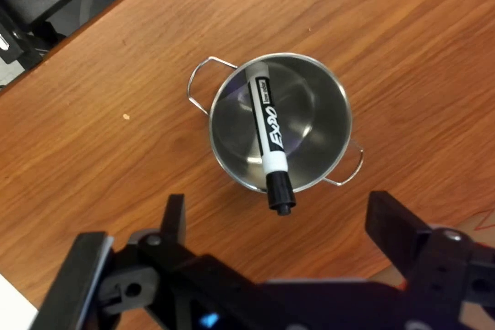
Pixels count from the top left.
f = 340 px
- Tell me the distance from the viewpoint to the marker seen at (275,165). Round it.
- 0.21 metres or so.
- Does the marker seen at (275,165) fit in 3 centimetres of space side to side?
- yes
